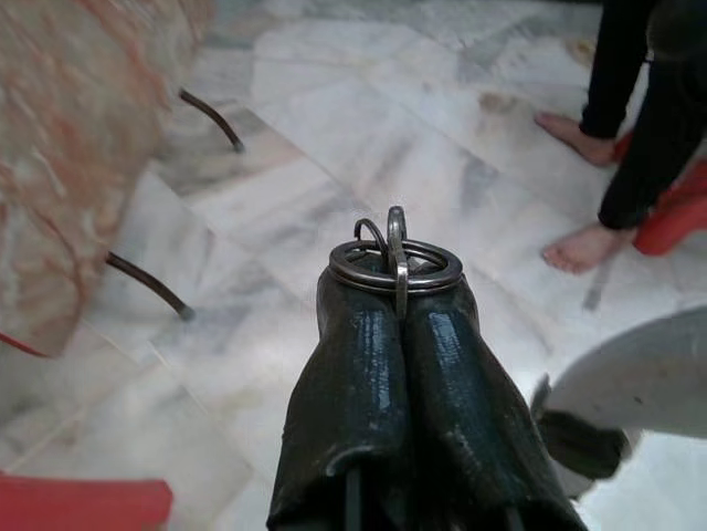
Is point x=240, y=250 farther from the camera than point x=44, y=110, or is it the other way around?
(a) point x=240, y=250
(b) point x=44, y=110
(a)
Has point x=298, y=263 got more than 50 cm of space between it and the camera?
(a) Yes
(b) No
(a)
Would point x=539, y=341 be farther from the viewpoint than point x=80, y=71?
(a) No
(b) Yes
(b)
Tell which is farther away: point x=510, y=214 or point x=191, y=424.
(a) point x=510, y=214
(b) point x=191, y=424
(a)
